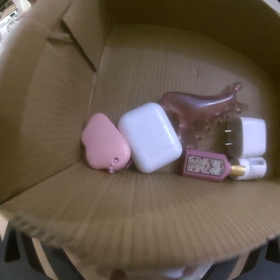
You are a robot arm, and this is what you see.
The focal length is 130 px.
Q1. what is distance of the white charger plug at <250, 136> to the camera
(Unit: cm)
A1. 9.5 cm

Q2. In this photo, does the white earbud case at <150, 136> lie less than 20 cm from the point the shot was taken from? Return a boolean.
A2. true

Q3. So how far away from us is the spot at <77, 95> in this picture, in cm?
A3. 9.5 cm

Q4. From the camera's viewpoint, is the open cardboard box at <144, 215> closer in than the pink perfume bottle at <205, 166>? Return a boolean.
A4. true

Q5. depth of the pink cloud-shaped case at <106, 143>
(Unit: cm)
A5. 10.1 cm

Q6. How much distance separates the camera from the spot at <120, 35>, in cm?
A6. 11.9 cm

